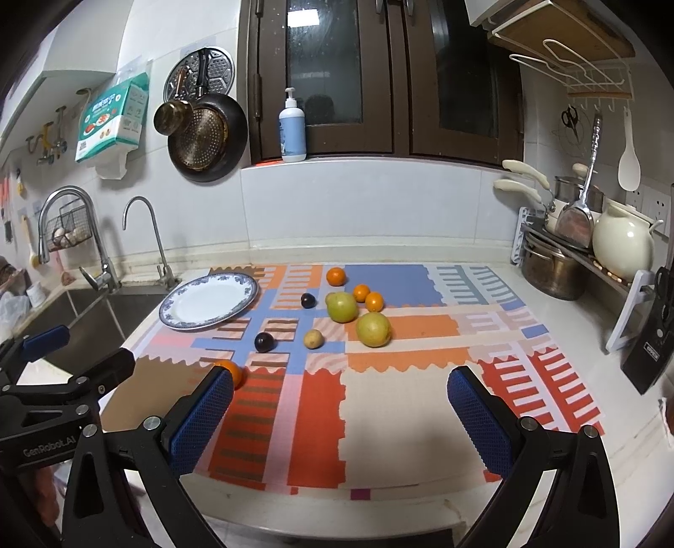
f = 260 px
Input: So how far away from us is the spot at (534, 377) in this picture? (in centimeters)
Output: 27.9
Input: How far off is the spot at (204, 476) from whoever took this picture? (in centimeters)
Output: 18.6
Input: Figure out whether the spot at (143, 380) or the spot at (377, 79) is nearer the camera.
Output: spot at (143, 380)
Input: what is distance of the spot at (524, 223) to the camera
(in centimeters)
Output: 53.7
